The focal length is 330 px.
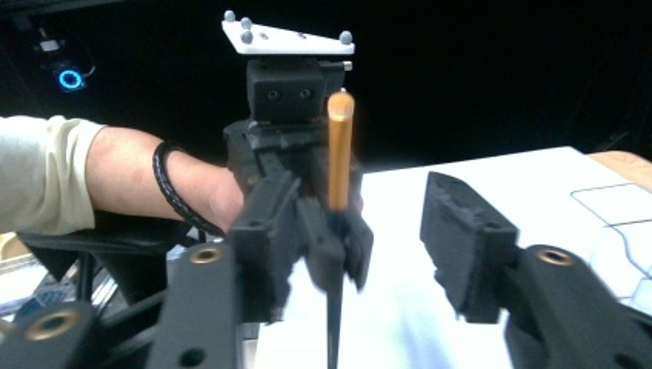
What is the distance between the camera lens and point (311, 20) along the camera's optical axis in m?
1.092

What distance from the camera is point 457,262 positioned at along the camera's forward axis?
0.272 feet

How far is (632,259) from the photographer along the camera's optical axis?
24.5 cm

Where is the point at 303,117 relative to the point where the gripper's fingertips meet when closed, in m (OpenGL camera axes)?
(-0.022, 0.049, -0.090)

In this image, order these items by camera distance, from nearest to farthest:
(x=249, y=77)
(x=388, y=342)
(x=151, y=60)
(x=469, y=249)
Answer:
1. (x=469, y=249)
2. (x=249, y=77)
3. (x=388, y=342)
4. (x=151, y=60)

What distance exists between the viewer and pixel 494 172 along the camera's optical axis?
1.723ft

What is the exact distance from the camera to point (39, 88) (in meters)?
1.187

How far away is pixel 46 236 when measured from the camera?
0.411 m

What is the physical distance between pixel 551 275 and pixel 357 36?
1172 mm

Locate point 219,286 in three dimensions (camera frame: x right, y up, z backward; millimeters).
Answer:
(-19, -18, -61)

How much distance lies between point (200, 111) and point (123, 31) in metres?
0.352

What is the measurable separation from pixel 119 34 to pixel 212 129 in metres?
0.437

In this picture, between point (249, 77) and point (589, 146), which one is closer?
point (249, 77)

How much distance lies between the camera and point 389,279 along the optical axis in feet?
1.220

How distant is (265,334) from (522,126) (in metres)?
1.334

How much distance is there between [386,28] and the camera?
1.099 m

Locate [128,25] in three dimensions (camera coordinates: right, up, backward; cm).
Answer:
(-66.0, 53.9, -111.4)

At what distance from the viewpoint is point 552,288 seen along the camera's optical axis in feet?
0.198

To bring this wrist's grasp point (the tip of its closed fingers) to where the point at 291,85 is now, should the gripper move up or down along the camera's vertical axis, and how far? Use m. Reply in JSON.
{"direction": "up", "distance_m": 0.063}

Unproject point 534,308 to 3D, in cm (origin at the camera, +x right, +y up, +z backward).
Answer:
(3.9, -2.3, -6.1)

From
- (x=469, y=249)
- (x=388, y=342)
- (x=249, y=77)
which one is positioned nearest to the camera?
(x=469, y=249)

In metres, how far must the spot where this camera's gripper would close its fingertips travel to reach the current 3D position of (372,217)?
0.364

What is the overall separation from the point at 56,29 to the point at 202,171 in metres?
1.229

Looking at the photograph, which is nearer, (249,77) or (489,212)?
(489,212)

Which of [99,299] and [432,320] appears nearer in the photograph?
[432,320]

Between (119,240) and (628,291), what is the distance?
49.8cm

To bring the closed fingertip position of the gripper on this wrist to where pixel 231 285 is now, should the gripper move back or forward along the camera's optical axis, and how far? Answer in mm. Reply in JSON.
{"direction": "back", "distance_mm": 52}
